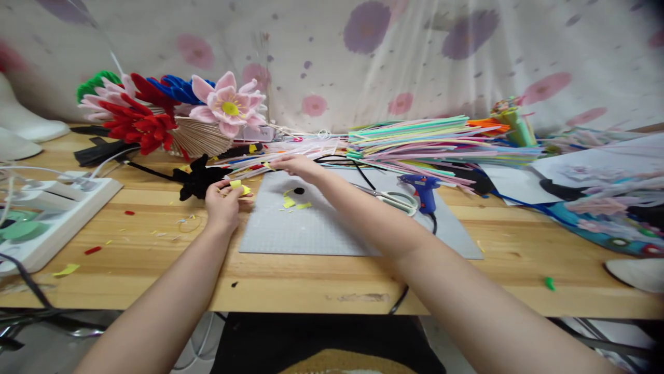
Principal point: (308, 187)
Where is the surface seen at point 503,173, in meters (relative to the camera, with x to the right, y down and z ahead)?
(0.555, -0.051, 0.468)

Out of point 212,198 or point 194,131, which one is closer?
point 212,198

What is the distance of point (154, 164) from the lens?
464mm

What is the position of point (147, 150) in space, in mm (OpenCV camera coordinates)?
(-323, -96, 331)

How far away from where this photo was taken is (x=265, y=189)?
0.394 m

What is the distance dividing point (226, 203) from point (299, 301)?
228 mm

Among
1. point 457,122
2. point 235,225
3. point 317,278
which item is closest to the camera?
point 317,278

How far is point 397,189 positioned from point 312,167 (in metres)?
0.261

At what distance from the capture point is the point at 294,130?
1.892ft

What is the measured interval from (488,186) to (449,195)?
0.129 m

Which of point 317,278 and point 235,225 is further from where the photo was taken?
point 235,225

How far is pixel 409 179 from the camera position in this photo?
0.394 meters

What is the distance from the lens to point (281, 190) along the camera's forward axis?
0.393m

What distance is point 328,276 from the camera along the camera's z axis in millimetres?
270

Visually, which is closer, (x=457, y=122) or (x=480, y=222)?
(x=480, y=222)

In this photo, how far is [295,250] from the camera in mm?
296

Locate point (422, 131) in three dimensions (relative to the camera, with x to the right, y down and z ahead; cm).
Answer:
(31.2, -19.9, 44.8)

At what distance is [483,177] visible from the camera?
18.16 inches

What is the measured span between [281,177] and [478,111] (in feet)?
2.156

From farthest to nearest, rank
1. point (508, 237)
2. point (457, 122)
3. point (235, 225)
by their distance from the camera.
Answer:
point (457, 122) > point (508, 237) > point (235, 225)

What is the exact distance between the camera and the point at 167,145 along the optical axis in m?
0.331

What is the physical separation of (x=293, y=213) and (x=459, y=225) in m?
0.363

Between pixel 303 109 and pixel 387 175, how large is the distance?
0.366 meters
